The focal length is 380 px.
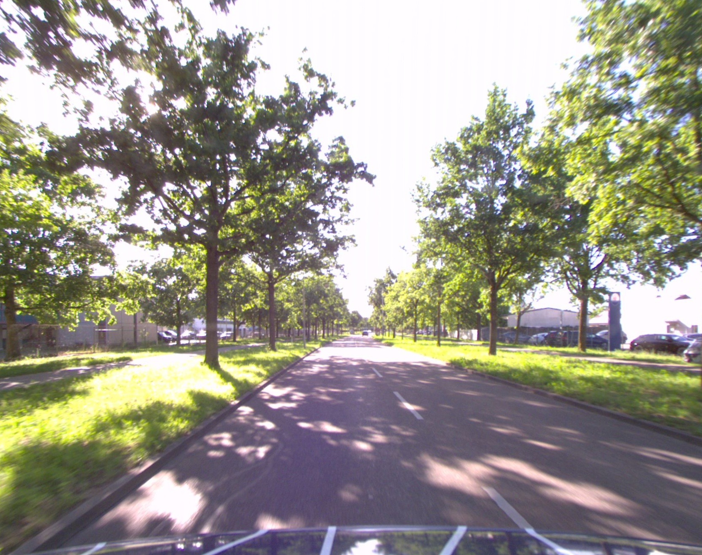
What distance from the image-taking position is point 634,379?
443 inches

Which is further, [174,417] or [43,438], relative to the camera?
[174,417]

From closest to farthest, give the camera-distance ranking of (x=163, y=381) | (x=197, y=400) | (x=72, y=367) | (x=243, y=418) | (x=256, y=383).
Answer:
(x=243, y=418) → (x=197, y=400) → (x=256, y=383) → (x=163, y=381) → (x=72, y=367)

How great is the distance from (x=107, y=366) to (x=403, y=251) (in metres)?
16.0

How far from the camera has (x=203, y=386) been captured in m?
10.2

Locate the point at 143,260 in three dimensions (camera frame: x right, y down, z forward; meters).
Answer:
(-20.62, -1.63, 37.88)

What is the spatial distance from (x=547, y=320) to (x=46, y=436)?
220 feet

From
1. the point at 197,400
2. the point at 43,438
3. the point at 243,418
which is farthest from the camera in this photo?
the point at 197,400

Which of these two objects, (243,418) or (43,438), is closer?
(43,438)

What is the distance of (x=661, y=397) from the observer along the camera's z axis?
28.2 ft

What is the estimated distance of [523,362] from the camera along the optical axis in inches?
685

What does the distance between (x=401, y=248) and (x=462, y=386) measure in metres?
12.4

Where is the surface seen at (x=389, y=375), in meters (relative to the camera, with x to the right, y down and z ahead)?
(1.36, 3.53, 13.58)

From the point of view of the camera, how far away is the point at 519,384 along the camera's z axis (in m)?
11.0

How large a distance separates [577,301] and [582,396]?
25773 mm

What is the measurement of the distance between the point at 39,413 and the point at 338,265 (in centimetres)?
1884

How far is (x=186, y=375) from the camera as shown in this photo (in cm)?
1200

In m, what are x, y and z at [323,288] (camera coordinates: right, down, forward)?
(-3.50, 1.57, 47.70)

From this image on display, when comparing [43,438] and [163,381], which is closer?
[43,438]

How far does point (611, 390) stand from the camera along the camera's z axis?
9573 mm

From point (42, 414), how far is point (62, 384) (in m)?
3.32

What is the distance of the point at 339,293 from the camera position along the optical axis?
70404 millimetres

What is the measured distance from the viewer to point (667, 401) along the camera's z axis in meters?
7.94
